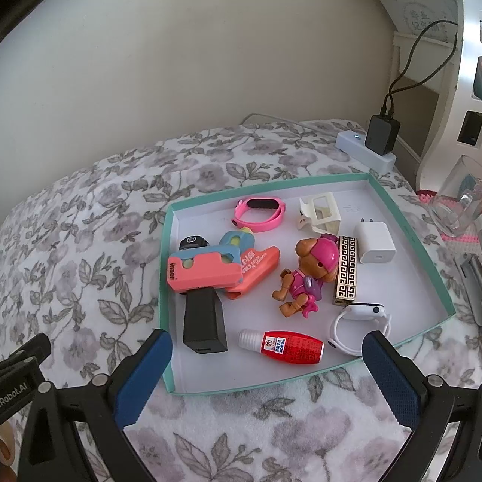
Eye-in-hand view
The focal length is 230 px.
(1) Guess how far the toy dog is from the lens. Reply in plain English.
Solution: The z-distance from the camera to the toy dog is 0.215 meters.
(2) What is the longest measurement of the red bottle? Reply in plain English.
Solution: Physically, the red bottle is about 0.075 meters in length.
